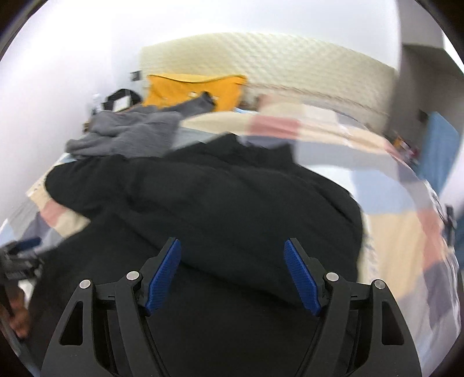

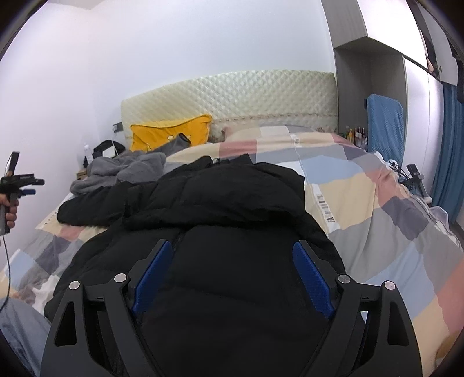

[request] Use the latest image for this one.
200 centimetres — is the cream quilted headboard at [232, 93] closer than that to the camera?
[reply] yes
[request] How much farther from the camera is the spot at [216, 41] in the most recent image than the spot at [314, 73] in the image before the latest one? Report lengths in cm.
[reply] 23.5
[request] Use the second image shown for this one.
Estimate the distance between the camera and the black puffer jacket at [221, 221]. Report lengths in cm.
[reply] 32.9
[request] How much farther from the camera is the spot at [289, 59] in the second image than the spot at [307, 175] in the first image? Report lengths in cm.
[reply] 64.8
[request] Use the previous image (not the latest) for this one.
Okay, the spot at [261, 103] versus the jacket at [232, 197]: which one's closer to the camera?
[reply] jacket at [232, 197]
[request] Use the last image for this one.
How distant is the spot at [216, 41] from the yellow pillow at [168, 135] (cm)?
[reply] 82.3
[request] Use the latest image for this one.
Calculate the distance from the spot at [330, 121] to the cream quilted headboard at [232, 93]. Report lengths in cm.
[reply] 75.8
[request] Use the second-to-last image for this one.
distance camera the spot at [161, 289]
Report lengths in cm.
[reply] 7.4
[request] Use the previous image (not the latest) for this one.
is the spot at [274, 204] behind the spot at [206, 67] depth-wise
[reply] no
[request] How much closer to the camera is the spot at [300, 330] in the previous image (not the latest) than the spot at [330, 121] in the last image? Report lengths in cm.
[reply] 96.0
